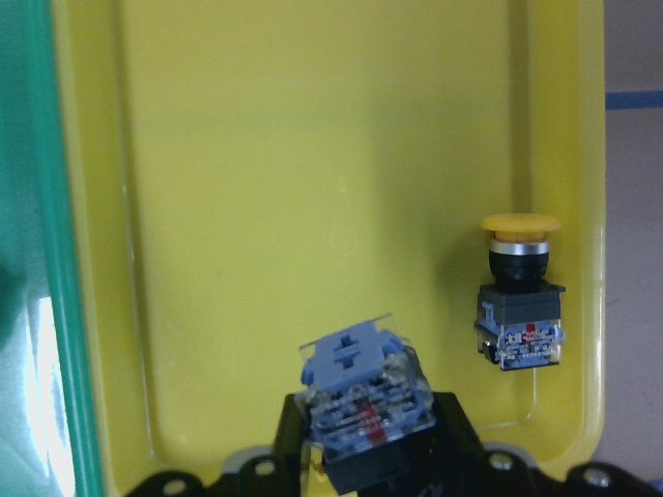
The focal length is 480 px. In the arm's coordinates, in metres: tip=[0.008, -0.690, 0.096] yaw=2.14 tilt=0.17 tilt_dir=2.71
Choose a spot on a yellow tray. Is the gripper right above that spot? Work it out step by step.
Yellow tray: pixel (288, 166)
Where the gripper would land: (369, 421)
Offset right in the image: about -0.020 m
Offset up in the image: about 0.098 m
Image right, in the arm's axes = (cos(yaw), sin(yaw)) = (cos(2.14), sin(2.14)) = (-0.539, 0.842)
Image up, in the arm's axes = (-sin(yaw), cos(yaw)) = (-0.842, -0.539)
Move = offset right * image right + offset up * image up = -0.020 * (-0.539, 0.842) + 0.098 * (-0.842, -0.539) = (-0.072, -0.070) m
Goal = tip + move = (0.008, -0.690) + (-0.072, -0.070) = (-0.064, -0.760) m
Distance to move = sqrt((-0.072)^2 + (-0.070)^2) = 0.100 m
Lined up (within 0.02 m)? 0.100 >= 0.02, so no
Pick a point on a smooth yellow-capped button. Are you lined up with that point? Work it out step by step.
Smooth yellow-capped button: pixel (514, 228)
Where the gripper would land: (369, 421)
Offset right in the image: about 0.090 m
Offset up in the image: about 0.064 m
Image right, in the arm's axes = (cos(yaw), sin(yaw)) = (cos(2.14), sin(2.14)) = (-0.539, 0.842)
Image up, in the arm's axes = (-sin(yaw), cos(yaw)) = (-0.842, -0.539)
Move = offset right * image right + offset up * image up = 0.090 * (-0.539, 0.842) + 0.064 * (-0.842, -0.539) = (-0.102, 0.041) m
Goal = tip + move = (0.008, -0.690) + (-0.102, 0.041) = (-0.094, -0.649) m
Distance to move = sqrt((-0.102)^2 + 0.041^2) = 0.110 m
Lined up (within 0.02 m)? 0.110 >= 0.02, so no
